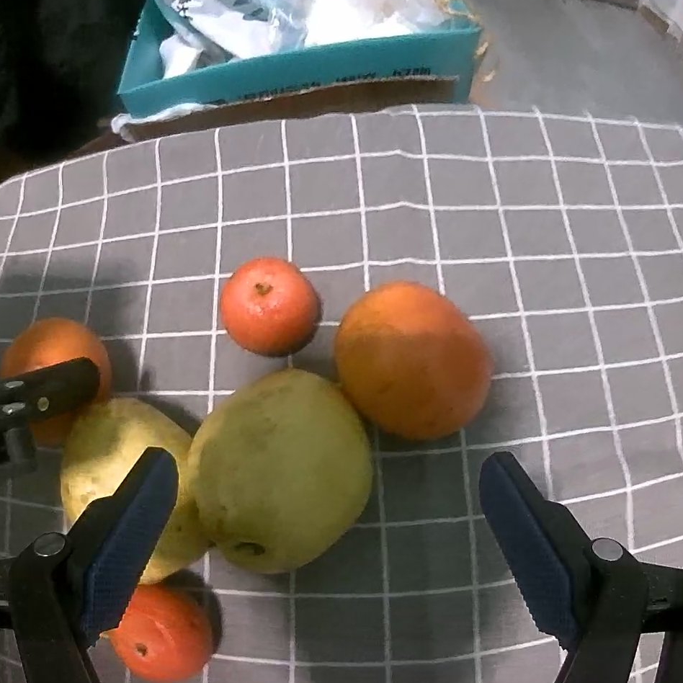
[request] Would it be a mistake to describe the yellow pear at (114, 457) as being to the left of the green pear at (280, 464) in this photo?
a: no
b: yes
[reply] a: no
[request] Is the x-value of the small red-orange tangerine at (270, 305) larger than that of the yellow pear at (114, 457) in the image?
a: yes
b: no
[reply] a: yes
